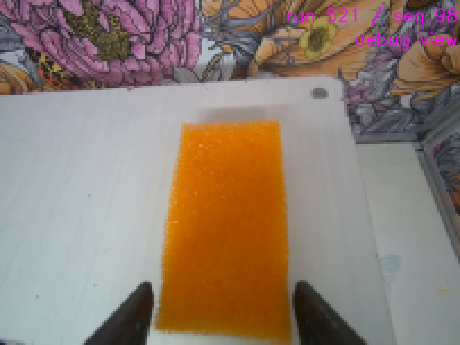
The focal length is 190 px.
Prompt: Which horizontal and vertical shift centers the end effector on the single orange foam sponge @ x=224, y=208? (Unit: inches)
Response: 0.1 inches right, 1.0 inches up

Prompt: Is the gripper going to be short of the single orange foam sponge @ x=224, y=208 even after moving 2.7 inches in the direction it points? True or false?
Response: false

